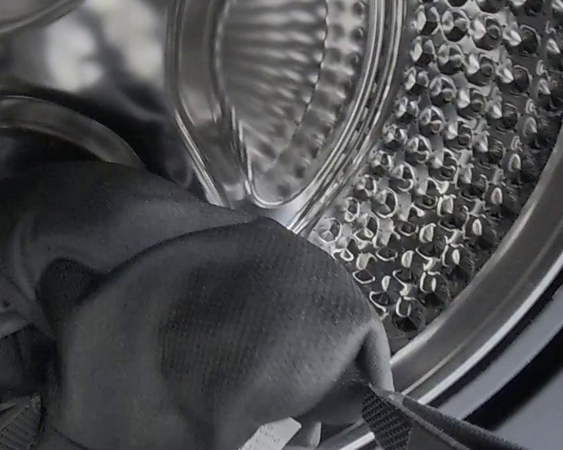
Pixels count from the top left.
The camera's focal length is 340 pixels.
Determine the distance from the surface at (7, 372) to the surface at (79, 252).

About 6.4 cm

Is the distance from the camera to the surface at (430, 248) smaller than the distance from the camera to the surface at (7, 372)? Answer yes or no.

No

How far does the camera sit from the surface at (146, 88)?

About 19.5 cm

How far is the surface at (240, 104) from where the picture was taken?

About 25.5 cm

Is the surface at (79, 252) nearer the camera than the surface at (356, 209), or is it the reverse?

The surface at (79, 252)

